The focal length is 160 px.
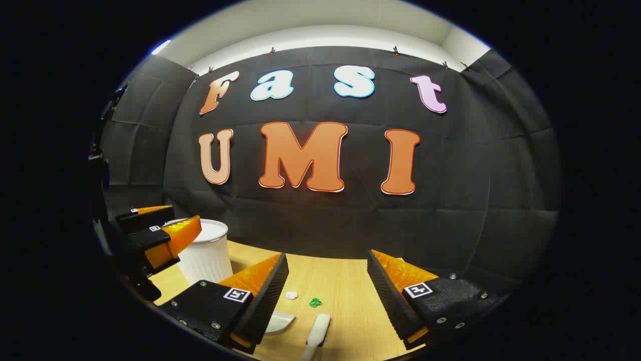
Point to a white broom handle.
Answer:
[318, 331]

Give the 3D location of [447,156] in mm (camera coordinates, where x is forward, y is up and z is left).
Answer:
(596, 218, -635)

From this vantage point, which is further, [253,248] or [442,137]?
[253,248]

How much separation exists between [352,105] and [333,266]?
83.3 cm

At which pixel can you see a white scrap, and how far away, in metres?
[291,296], 0.425 metres

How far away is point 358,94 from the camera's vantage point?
0.638 m

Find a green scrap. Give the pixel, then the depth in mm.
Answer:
(315, 302), 401 mm

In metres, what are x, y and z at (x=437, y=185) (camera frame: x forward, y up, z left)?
(0.626, 0.059, -0.571)

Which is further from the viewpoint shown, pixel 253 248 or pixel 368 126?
pixel 253 248

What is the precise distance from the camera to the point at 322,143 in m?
0.699

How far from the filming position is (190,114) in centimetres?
84.5

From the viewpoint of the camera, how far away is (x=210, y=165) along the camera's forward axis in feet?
2.754

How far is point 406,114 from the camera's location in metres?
0.608

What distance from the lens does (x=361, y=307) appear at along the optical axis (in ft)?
1.196

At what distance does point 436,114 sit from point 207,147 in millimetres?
1322

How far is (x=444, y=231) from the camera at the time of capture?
64.1 cm

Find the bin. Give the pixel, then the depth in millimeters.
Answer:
[208,253], 344 millimeters

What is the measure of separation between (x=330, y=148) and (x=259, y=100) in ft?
1.722

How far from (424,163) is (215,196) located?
1143 mm

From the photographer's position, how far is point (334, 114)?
67.4 centimetres
